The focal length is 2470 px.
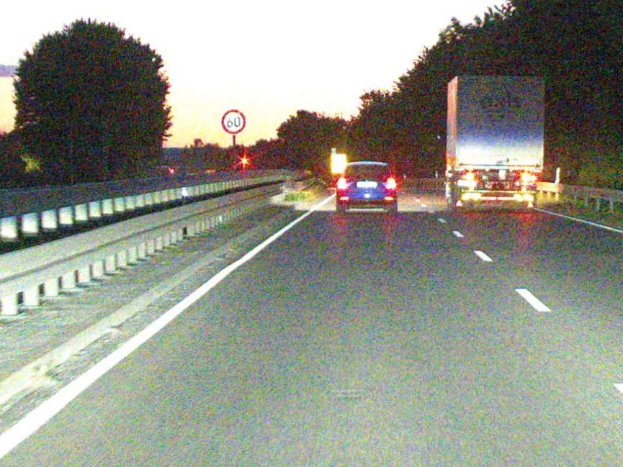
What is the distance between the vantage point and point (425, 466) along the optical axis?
489 inches

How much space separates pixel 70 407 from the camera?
15141 millimetres

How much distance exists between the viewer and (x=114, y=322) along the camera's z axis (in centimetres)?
2143

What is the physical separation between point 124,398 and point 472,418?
243 centimetres

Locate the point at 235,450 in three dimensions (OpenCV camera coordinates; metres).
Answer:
(-0.40, 1.14, 13.09)

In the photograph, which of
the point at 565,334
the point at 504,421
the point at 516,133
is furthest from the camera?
the point at 516,133

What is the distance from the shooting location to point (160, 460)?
12.6 metres

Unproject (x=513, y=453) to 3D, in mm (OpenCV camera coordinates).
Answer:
(1056, 1142, 12855)

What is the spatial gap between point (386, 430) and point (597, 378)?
3.67 m

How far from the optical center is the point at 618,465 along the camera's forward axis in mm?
12379

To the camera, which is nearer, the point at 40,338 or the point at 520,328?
the point at 40,338

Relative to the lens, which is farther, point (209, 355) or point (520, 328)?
point (520, 328)

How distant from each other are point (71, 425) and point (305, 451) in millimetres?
1751

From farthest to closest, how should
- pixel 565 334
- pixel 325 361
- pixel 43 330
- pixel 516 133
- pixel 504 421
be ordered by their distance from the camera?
pixel 516 133
pixel 565 334
pixel 43 330
pixel 325 361
pixel 504 421

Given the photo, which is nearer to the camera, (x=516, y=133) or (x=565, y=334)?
(x=565, y=334)

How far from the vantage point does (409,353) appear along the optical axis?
19611 millimetres

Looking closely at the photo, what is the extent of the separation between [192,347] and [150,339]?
3.39 ft

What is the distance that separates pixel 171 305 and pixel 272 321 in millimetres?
1905

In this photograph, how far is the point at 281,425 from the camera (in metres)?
14.4

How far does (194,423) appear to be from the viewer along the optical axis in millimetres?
14404

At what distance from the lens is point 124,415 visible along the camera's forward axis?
14.7m

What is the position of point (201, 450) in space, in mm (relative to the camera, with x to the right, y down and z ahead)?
(-584, 1144, 13118)

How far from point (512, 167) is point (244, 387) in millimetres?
54338
